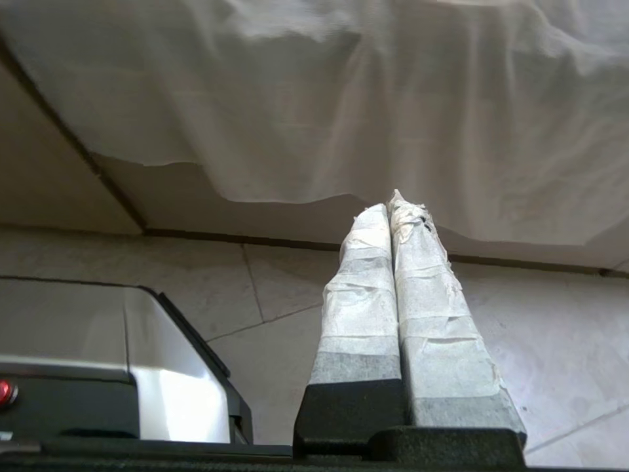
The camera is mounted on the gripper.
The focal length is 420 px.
Operator: The tiled floor at (590, 340) to the point at (236, 178), how far? (Unit: inches) Roughly is fine. Leave out the unit.
Robot: 26
Operator: Compute the depth of the tiled floor at (590, 340) in camera coordinates. (Unit: inches) Roughly is fine. Leave out the unit.
Robot: 28
Operator: So how far is the point at (567, 271) from the point at (434, 168)? (Unit: inches) Roughly is fine. Leave out the unit.
Robot: 19
Operator: Quick one: depth of the point at (567, 271)? (Unit: inches) Roughly is fine. Leave out the unit.
Robot: 30
Operator: Estimate the true distance between the point at (196, 135) and the point at (261, 208). (Unit: inches) Roughly is fine. Leave out the unit.
Robot: 8
